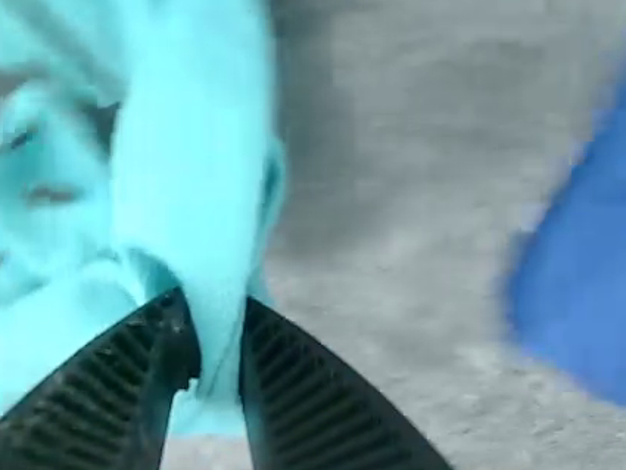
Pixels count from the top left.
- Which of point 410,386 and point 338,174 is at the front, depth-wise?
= point 338,174
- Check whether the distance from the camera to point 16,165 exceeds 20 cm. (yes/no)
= no
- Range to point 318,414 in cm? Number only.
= 10.0
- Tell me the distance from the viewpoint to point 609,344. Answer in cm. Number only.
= 22.0
